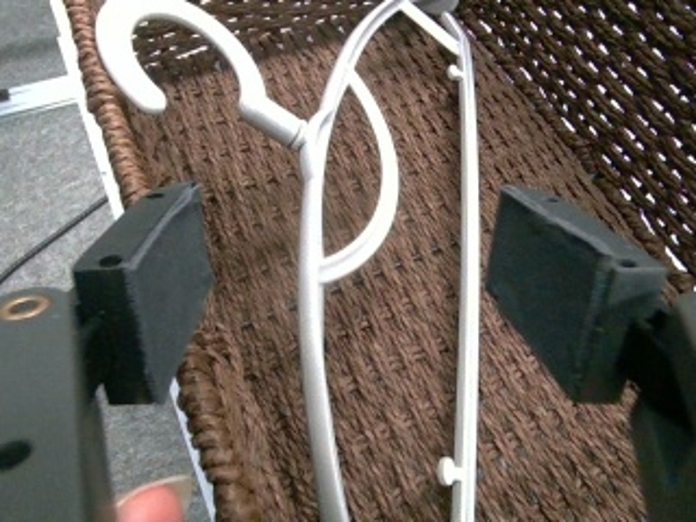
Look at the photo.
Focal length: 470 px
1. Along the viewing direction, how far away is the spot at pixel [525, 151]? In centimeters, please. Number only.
30.5
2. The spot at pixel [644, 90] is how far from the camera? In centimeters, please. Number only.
25.7
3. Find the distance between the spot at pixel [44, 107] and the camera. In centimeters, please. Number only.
115.1
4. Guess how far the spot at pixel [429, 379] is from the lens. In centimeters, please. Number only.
22.4
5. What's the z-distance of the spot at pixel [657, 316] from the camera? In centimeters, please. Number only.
8.2
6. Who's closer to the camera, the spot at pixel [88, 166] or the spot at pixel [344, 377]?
spot at pixel [344, 377]
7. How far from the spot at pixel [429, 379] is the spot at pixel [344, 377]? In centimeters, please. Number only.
4.0
